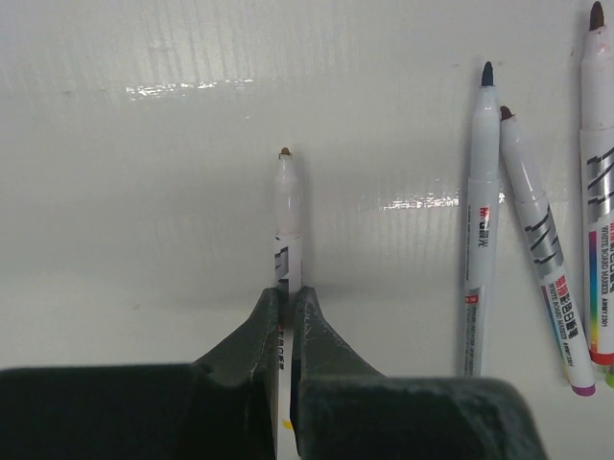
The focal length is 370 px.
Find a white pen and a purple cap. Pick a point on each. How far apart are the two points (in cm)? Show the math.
White pen: pixel (483, 189), depth: about 12.6 cm
Purple cap: pixel (585, 392), depth: about 15.8 cm
Difference across the image: about 10.2 cm
Depth difference = 15.8 - 12.6 = 3.2 cm
Total distance = sqrt(difference across the image^2 + depth difference^2) = sqrt(10.2^2 + 3.2^2) = 10.7 cm
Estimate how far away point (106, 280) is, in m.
0.15
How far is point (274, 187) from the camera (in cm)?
13.0
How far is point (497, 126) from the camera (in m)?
0.12
